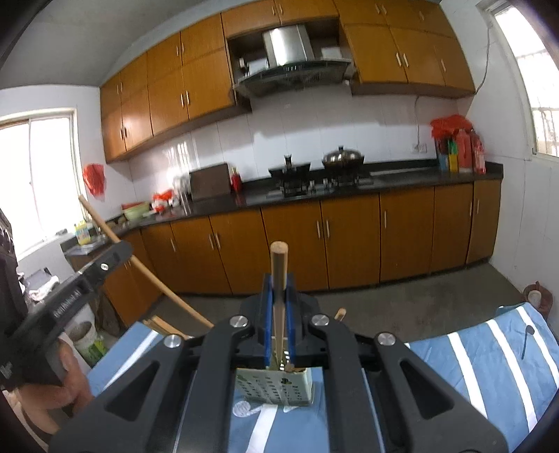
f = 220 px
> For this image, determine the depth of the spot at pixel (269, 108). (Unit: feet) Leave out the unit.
5.4
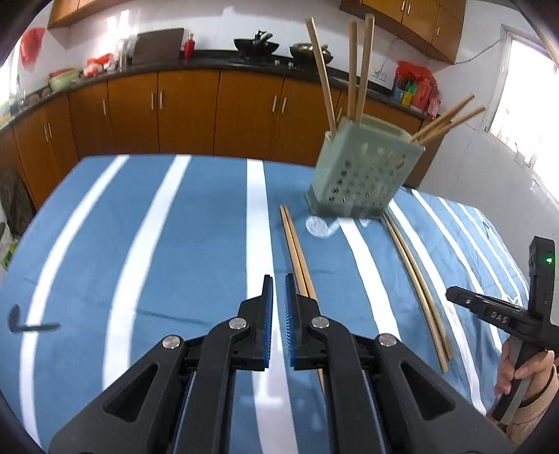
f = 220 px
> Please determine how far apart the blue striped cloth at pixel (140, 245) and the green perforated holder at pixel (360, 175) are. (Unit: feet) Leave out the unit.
0.9
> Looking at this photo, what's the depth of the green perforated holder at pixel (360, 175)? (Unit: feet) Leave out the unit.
0.9
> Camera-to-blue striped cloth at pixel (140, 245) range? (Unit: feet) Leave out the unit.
0.7
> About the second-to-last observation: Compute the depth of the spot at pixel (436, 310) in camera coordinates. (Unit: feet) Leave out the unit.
3.4
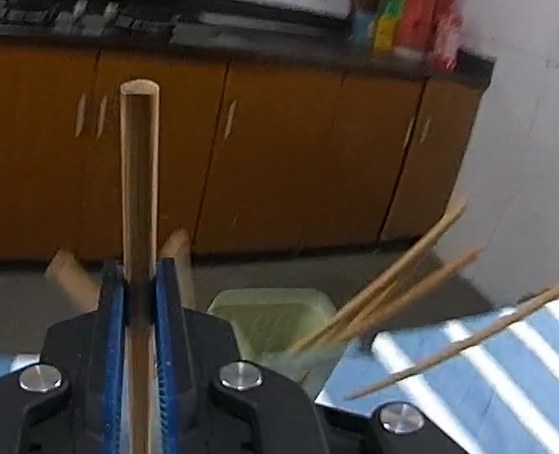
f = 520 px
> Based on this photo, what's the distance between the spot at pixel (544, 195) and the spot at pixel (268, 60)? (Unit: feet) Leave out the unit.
3.9
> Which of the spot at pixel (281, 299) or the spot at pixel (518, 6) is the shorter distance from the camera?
spot at pixel (281, 299)
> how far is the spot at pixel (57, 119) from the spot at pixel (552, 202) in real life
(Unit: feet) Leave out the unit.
5.7
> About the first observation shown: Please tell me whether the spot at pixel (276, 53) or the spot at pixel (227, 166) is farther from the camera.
spot at pixel (227, 166)
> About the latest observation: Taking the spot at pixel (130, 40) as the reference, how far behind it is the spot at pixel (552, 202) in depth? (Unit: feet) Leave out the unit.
1.7
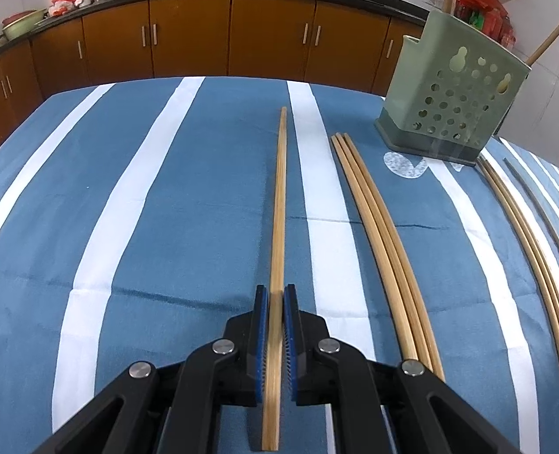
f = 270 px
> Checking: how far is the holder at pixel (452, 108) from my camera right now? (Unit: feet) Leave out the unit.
0.6
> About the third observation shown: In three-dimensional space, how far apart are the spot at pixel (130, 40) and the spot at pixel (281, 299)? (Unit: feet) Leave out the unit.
3.6
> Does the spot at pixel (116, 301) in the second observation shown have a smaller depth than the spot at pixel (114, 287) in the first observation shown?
Yes.
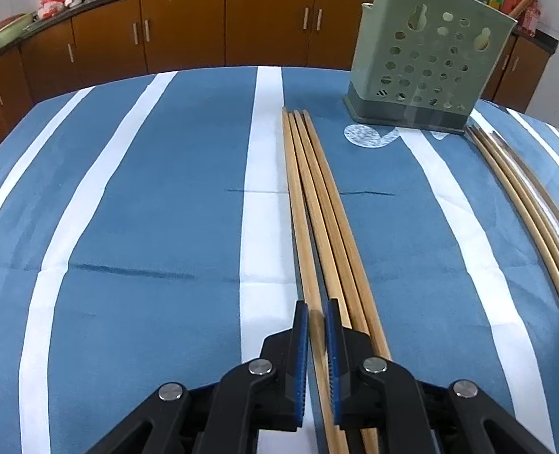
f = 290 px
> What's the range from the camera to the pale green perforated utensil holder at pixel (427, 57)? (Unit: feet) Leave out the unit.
0.6
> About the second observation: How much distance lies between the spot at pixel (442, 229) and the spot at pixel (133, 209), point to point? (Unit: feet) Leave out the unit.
1.9
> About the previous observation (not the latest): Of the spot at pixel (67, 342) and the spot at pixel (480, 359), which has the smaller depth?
spot at pixel (67, 342)
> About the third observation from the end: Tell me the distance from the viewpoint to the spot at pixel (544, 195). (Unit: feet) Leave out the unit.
5.9
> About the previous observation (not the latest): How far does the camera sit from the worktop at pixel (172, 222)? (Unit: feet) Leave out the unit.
0.5
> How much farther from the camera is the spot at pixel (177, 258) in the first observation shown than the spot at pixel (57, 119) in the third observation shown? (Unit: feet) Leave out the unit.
1.2
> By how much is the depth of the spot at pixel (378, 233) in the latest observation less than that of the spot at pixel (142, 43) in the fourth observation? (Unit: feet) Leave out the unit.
2.5
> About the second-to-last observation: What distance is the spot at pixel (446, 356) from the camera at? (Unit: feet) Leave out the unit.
0.4
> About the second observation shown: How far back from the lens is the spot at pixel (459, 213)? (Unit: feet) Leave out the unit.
1.5
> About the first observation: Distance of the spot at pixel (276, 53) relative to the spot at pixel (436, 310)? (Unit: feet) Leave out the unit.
7.0
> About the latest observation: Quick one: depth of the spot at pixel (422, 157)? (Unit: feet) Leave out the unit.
0.7
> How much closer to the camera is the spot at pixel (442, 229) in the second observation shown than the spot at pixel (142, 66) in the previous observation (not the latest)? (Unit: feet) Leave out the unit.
2.2
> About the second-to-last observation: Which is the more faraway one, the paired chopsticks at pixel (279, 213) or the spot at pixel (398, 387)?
paired chopsticks at pixel (279, 213)
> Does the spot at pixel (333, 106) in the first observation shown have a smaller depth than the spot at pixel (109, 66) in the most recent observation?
No.
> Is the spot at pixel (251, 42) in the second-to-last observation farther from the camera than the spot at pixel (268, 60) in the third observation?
No.
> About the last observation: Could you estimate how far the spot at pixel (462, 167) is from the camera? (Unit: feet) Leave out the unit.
0.7
